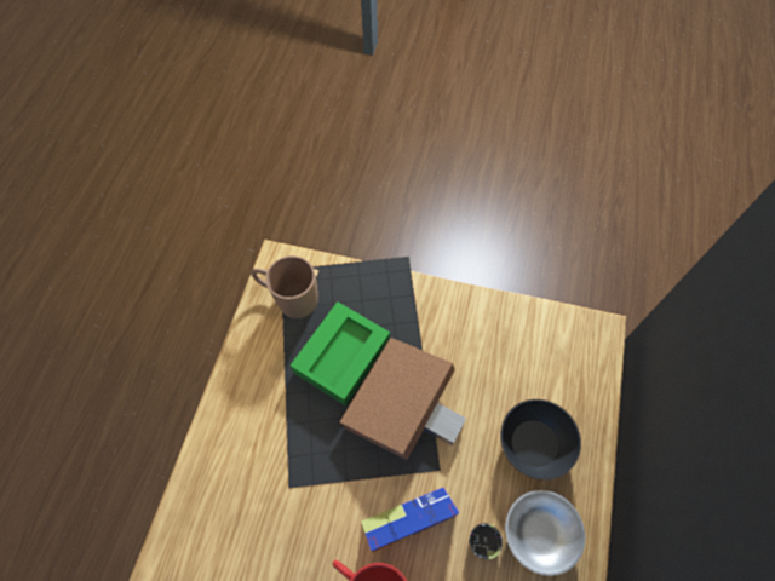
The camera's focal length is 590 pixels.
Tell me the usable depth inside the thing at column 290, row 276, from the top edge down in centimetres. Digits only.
8.8
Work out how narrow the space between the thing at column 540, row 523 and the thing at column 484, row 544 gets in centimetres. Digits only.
0.8
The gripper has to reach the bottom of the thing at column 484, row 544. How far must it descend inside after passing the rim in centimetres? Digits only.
2.0
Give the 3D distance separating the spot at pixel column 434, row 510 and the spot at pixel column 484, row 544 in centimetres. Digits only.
9.5
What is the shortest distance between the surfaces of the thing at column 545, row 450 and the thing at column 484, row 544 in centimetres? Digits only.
8.8
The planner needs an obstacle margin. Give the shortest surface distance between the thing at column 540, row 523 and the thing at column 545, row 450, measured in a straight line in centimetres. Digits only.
1.5
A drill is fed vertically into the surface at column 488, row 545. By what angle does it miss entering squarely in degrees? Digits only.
1
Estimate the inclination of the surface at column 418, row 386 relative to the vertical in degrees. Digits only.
75
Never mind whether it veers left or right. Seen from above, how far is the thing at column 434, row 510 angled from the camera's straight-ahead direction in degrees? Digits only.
70
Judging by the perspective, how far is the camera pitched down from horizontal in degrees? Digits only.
63
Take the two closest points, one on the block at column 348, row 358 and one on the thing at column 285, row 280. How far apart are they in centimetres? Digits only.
3.6
